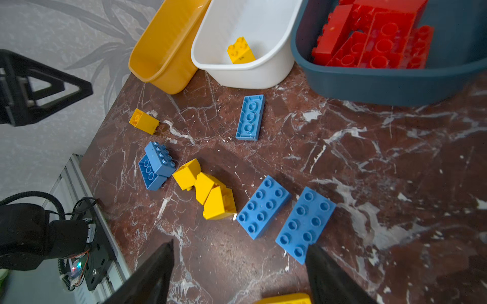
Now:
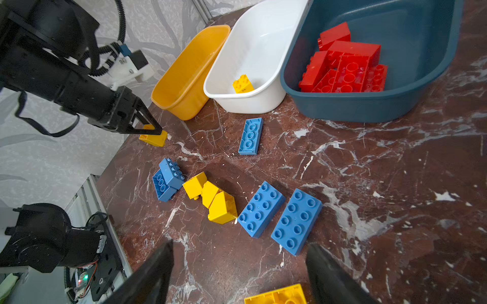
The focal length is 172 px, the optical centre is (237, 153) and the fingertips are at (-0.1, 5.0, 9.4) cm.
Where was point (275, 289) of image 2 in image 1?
[280, 295]
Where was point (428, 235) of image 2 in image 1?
[462, 249]
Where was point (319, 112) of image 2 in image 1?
[336, 91]
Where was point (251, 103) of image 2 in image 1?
[251, 77]
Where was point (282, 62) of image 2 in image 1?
[293, 22]
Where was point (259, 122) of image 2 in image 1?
[261, 100]
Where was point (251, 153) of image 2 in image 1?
[251, 138]
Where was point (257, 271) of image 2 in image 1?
[259, 273]
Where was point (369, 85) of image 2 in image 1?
[406, 55]
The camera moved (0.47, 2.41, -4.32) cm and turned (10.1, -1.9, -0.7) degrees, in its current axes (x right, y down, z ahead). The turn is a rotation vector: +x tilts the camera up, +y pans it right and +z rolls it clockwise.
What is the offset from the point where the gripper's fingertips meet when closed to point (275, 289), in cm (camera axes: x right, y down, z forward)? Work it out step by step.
Same point in image 1: (280, 295)
Lens distortion: small
Without the rotation = (280, 295) rotated by (-10.1, 1.9, 0.7) degrees = (293, 358)
Parallax in y = 358 - 289 = 69 px
Pixels from centre = 358 - 153 = 205 px
Depth = (focal length × move down - pixels from centre × move ahead) / parallax = (172 × 2.41 - 205 × (-4.32)) / 69 = (414.52 - (-885.6)) / 69 = 1300.12 / 69 = 18.8 cm
Right of the camera ≈ 4.3 cm
Down from the camera ≈ 14.0 cm
From the fingertips = (right, down, depth) - fingertips = (4.3, 14.0, 18.8) - (-0.1, 5.0, 9.4) = (4.4, 9.0, 9.4) cm
Would closing now pinch that exact spot? no
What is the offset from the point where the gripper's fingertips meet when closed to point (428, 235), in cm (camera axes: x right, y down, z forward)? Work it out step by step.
Same point in image 1: (462, 249)
Lens distortion: small
Without the rotation = (462, 249) rotated by (-10.1, 1.9, 0.7) degrees = (509, 304)
Parallax in x = 509 - 428 = 81 px
Pixels from centre = 509 - 237 = 272 px
Depth = (focal length × move right - pixels from centre × move ahead) / parallax = (172 × 0.47 - 272 × (-4.32)) / 81 = (80.84 - (-1175.04)) / 81 = 1255.88 / 81 = 15.5 cm
Right of the camera ≈ 17.3 cm
Down from the camera ≈ 7.0 cm
From the fingertips = (right, down, depth) - fingertips = (17.3, 7.0, 15.5) - (-0.1, 5.0, 9.4) = (17.4, 2.0, 6.1) cm
Would closing now pinch that exact spot? no
